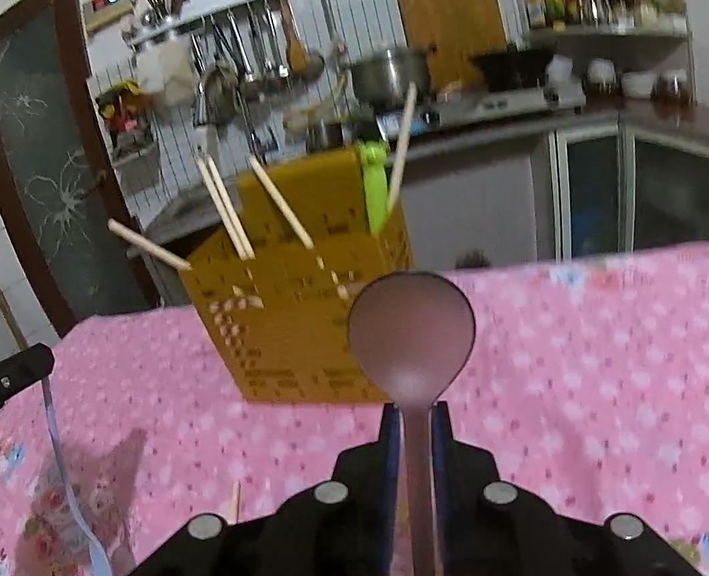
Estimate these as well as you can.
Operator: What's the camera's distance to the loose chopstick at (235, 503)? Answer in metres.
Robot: 0.245 metres.
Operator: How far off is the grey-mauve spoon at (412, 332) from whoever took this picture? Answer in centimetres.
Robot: 9.3 centimetres.
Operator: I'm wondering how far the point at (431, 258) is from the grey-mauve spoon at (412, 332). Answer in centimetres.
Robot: 117.3 centimetres.
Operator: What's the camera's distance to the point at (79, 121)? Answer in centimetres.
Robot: 127.1 centimetres.
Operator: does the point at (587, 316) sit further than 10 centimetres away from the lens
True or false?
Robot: True.
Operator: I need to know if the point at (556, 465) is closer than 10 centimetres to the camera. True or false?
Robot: False.
